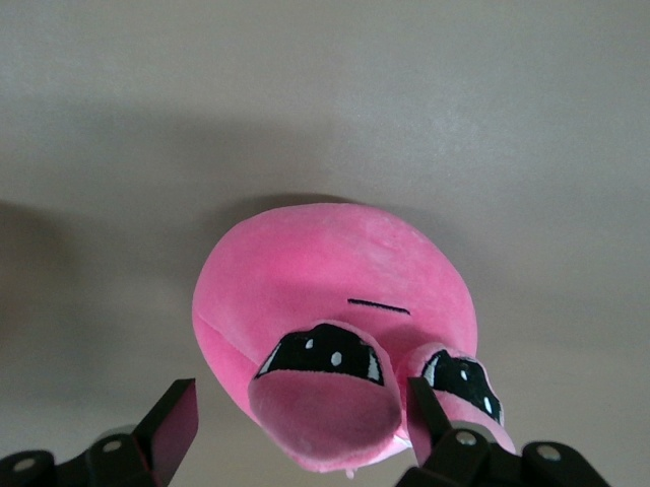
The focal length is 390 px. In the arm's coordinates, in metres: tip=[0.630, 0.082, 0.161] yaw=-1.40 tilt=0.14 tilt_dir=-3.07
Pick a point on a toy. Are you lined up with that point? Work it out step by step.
Toy: at (328, 303)
Where the gripper would land: (301, 388)
Offset right in the image ≈ 0.011 m
Offset up in the image ≈ 0.022 m
Image right, in the arm's axes = (cos(yaw), sin(yaw)) = (cos(-1.40), sin(-1.40)) = (0.170, -0.985)
Image up, in the arm's axes = (-sin(yaw), cos(yaw)) = (0.985, 0.170)
Move = offset right × image right + offset up × image up = 0.011 × (0.170, -0.985) + 0.022 × (0.985, 0.170) = (0.024, -0.007) m
Target = tip + move = (0.630, 0.082) + (0.024, -0.007) = (0.654, 0.075) m
Length of the move = √(0.024² + (-0.007)²) = 0.025 m
Lined up (within 0.02 m)? 0.025 ≥ 0.02, so no
